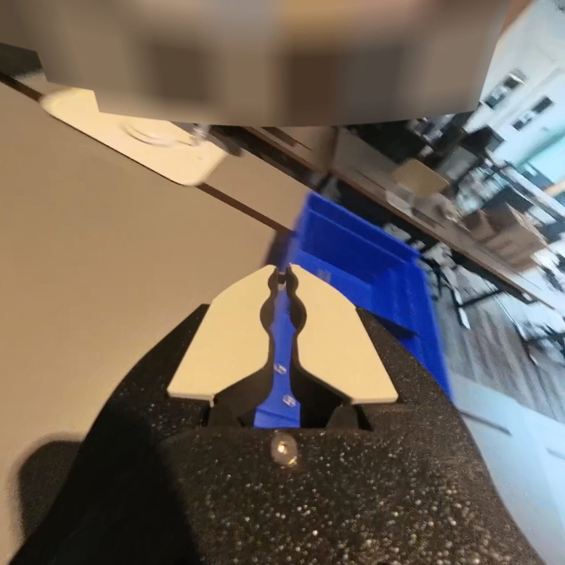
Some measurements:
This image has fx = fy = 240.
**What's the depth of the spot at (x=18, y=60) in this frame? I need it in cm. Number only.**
35.6

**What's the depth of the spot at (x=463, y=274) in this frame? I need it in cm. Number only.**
313.2

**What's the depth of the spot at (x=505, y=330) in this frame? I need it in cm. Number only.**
299.0

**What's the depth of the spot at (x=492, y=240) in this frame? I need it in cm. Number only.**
201.1

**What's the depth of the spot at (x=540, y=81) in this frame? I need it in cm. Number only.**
451.5

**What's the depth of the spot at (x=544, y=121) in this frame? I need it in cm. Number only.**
495.4

